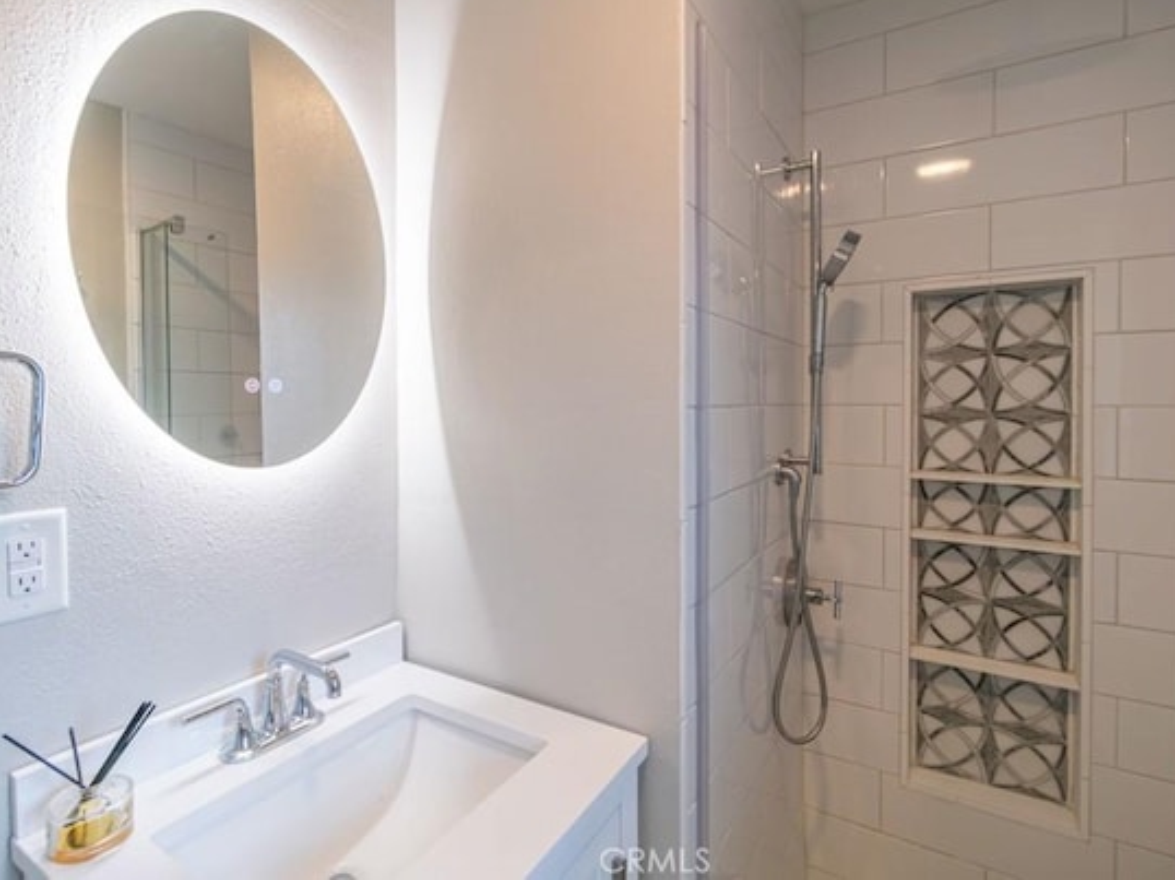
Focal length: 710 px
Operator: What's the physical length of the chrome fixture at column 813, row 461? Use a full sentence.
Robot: The longest measurement of the chrome fixture at column 813, row 461 is around 1.17 metres.
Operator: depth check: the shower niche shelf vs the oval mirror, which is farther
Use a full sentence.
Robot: Comparing how far the shower niche shelf and the oval mirror are from the camera, the farther is the shower niche shelf.
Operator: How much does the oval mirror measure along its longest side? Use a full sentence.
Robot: End to end, the oval mirror spans about 0.63 metres.
